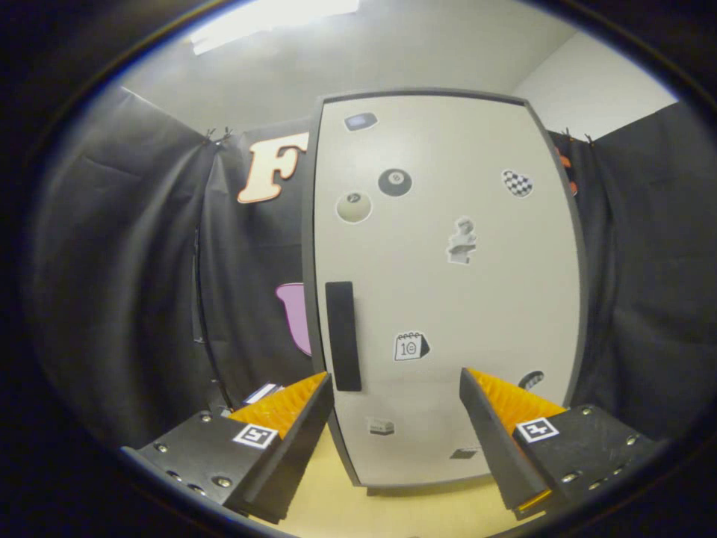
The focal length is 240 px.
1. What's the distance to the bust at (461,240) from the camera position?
26.1 centimeters
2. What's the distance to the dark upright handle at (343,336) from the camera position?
26.4 centimeters
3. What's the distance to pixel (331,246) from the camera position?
28.8 centimeters
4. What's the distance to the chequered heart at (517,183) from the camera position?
25.3 centimeters
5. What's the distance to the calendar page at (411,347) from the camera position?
26.5 centimeters
